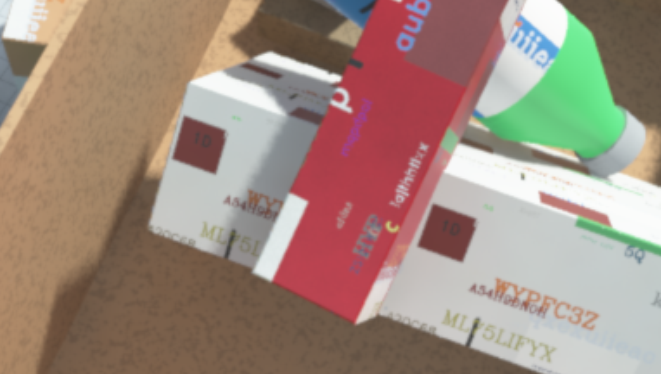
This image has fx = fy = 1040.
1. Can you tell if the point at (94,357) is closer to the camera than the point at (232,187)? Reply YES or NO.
NO
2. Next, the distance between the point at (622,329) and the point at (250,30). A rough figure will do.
11 inches
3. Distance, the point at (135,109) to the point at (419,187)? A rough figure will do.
7 inches
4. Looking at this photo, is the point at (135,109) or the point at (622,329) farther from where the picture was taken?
the point at (135,109)
